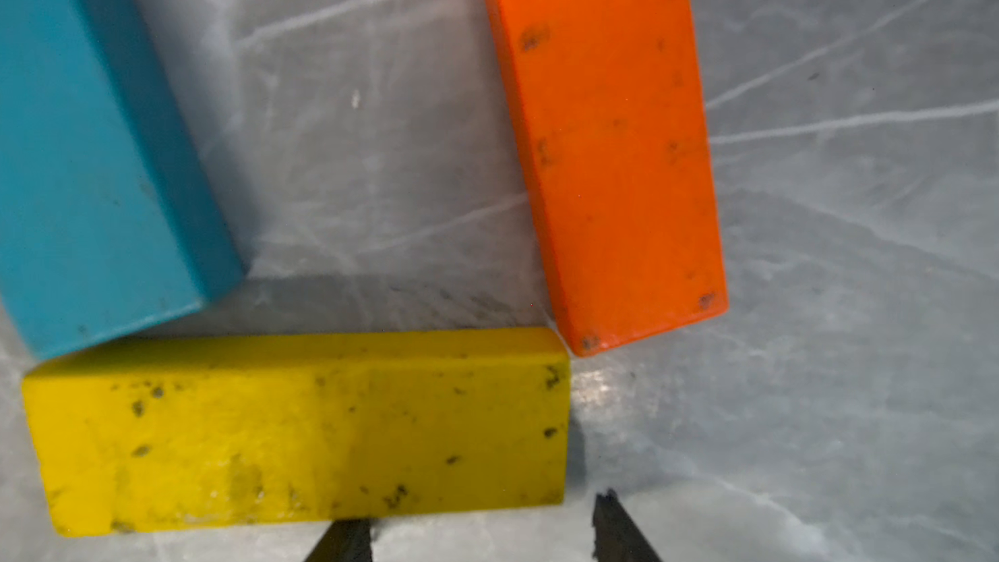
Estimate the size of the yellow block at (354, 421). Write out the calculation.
Physical size ≈ 9.0 cm
Edges: (34, 442), (568, 408)
Apparent size = sqrt((568 - 34)^2 + (442 - 408)^2) = 535 px
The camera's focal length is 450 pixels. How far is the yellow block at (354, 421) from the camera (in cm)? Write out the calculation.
Depth = focal length * physical size / apparent size = 450 * 9.0 / 535 = 7.6 cm
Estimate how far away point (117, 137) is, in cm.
6.7
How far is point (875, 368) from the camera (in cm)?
10.4
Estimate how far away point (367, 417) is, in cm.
7.9
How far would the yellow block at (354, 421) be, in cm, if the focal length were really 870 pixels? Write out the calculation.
Depth = focal length * physical size / apparent size = 870 * 9.0 / 535 = 14.6 cm
